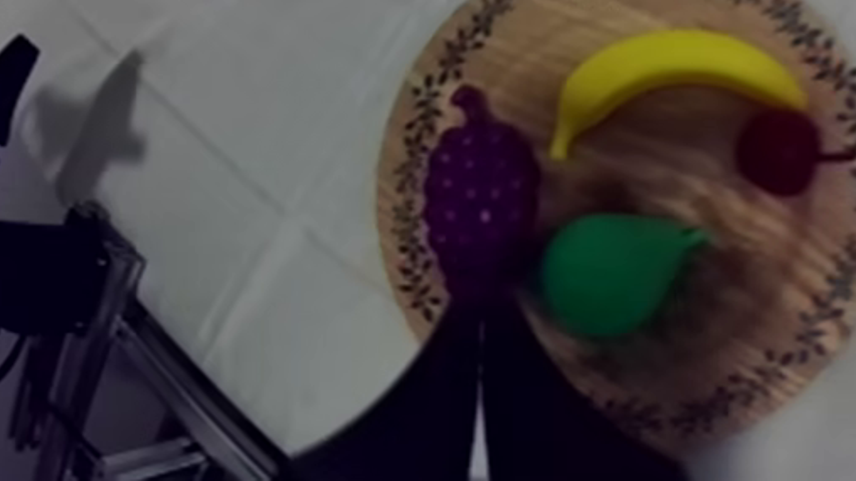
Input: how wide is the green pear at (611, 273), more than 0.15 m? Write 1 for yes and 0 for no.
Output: 0
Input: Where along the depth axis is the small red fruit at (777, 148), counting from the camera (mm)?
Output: 311 mm.
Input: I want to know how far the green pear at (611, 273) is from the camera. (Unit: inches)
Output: 12.4 in.
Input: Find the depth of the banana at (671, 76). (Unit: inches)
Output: 13.9 in.
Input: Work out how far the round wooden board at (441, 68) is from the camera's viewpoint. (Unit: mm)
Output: 411 mm.
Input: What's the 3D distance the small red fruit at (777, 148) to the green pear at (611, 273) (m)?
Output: 0.106 m.
